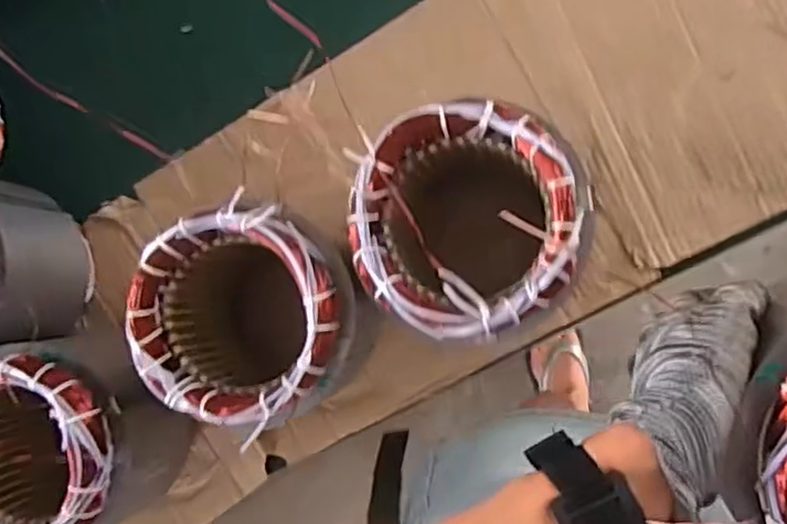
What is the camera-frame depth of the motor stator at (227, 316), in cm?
52.1
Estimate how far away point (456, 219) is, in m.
0.426
